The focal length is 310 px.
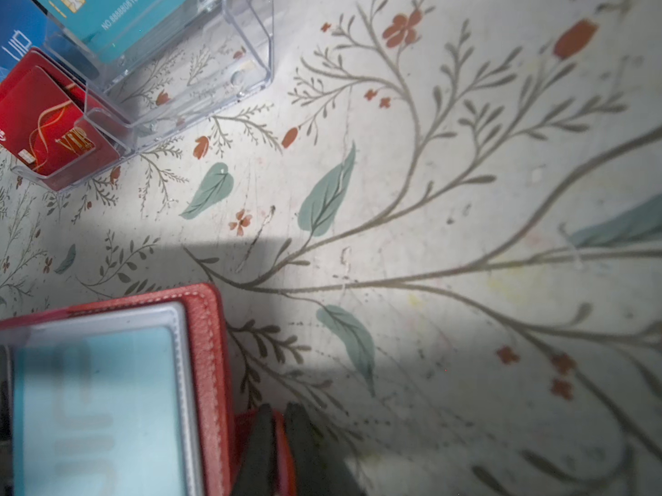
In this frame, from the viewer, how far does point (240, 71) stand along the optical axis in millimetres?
140

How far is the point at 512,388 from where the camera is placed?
0.259 ft

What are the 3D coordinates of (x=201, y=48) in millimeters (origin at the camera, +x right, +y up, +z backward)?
(-72, 103, -160)

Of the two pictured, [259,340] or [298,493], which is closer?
[298,493]

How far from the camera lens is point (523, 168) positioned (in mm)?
88

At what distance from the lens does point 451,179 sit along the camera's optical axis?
0.309 feet

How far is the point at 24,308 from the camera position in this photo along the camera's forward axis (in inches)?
7.56

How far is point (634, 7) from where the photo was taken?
86 millimetres

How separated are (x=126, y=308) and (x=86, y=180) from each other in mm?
158

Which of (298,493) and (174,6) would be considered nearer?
(298,493)

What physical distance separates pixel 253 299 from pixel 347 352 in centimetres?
4.0

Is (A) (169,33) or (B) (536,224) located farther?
(A) (169,33)

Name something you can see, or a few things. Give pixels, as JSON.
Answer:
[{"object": "top clear sleeve", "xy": [107, 315]}]

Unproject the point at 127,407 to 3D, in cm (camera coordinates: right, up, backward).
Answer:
(-5.8, -4.2, -7.9)

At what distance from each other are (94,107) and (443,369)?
19.6cm

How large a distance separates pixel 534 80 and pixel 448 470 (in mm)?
96

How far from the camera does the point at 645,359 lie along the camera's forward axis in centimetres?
7.2

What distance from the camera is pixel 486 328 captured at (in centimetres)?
8.3
